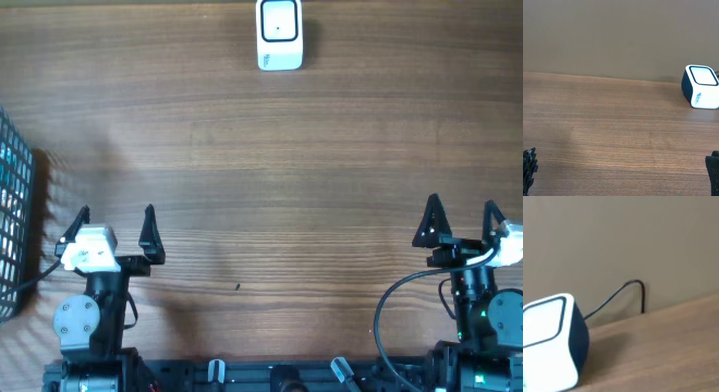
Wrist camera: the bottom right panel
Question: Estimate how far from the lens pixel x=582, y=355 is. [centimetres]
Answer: About 56.2 centimetres.

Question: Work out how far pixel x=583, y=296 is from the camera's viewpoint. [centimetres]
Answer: It's 67.9 centimetres away.

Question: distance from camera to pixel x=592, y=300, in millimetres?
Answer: The camera is 678 millimetres from pixel x=592, y=300.

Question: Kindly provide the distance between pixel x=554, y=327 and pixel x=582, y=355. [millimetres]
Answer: Estimated: 52 millimetres.

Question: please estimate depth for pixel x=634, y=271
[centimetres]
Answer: About 64.3 centimetres from the camera.

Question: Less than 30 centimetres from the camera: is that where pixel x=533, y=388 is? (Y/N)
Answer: N

